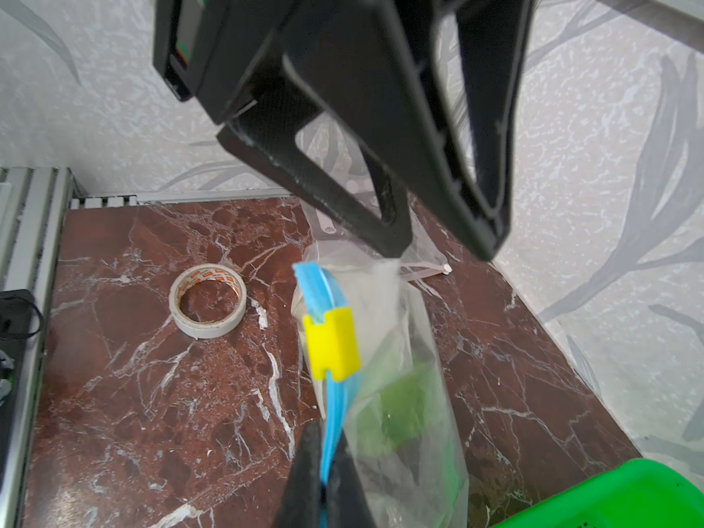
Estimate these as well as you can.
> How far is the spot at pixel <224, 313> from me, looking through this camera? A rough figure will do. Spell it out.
Thirty-eight centimetres
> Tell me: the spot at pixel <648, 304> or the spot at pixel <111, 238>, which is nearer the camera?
The spot at pixel <111, 238>
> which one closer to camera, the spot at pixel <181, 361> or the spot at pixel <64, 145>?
The spot at pixel <181, 361>
